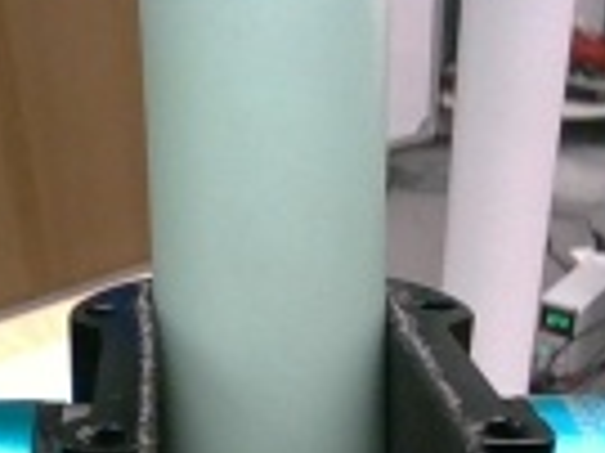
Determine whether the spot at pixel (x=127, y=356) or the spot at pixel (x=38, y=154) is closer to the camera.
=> the spot at pixel (x=127, y=356)
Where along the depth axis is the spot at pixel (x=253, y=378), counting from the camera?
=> 3.6 inches
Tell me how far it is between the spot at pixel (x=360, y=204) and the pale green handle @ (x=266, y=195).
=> 0.4 inches
